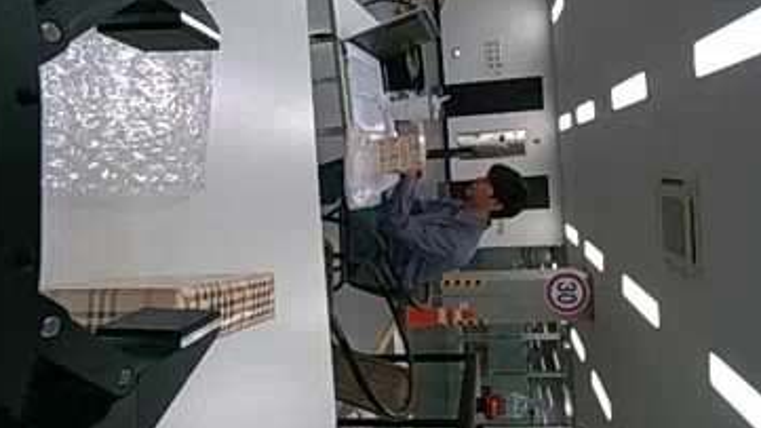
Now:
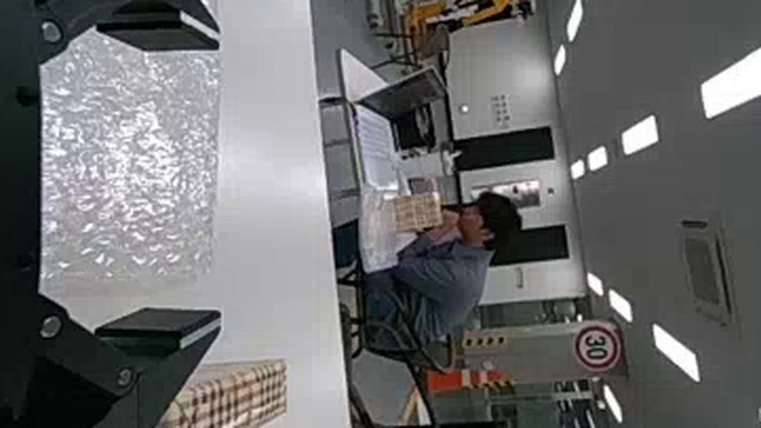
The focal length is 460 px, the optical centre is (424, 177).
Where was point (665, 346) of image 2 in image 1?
[631, 295]
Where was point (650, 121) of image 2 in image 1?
[640, 77]
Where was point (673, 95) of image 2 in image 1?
[665, 53]
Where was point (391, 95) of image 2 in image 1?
[382, 35]
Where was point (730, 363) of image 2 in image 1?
[689, 312]
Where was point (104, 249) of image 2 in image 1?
[108, 165]
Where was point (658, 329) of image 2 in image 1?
[627, 279]
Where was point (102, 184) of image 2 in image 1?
[104, 104]
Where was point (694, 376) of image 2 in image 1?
[655, 322]
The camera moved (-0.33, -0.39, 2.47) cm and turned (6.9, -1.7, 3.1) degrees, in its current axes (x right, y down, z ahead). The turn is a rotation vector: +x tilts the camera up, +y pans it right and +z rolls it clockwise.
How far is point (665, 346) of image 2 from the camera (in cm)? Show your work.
Match in image 1: (631, 295)
Lens distortion: small
With the camera's turn undone = (631, 295) rotated by (-6.9, 1.7, -3.1) degrees = (664, 346)
Shift in x = 664 - 665 = -1 px, too small to triangulate
Depth ≈ 519.2 cm
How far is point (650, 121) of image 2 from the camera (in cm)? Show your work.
Match in image 1: (640, 77)
Lens distortion: small
With the camera's turn undone = (640, 77) rotated by (-6.9, 1.7, -3.1) degrees = (648, 121)
Shift in x = 648 - 650 = -2 px, too small to triangulate
Depth ≈ 471.3 cm
